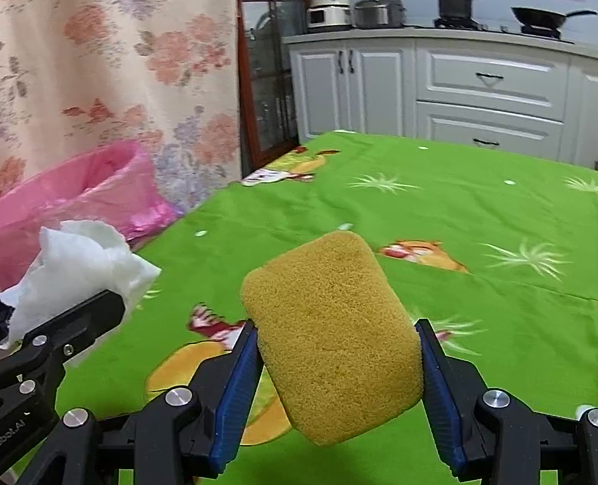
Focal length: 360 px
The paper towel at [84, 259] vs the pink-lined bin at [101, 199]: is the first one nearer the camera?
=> Yep.
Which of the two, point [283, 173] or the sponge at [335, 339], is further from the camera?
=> Point [283, 173].
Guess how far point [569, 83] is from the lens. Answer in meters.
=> 1.107 meters.
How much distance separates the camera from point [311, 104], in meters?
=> 2.004 meters.
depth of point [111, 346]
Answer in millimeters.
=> 234 millimeters.
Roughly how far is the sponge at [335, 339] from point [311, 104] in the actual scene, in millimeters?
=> 2074 millimeters.
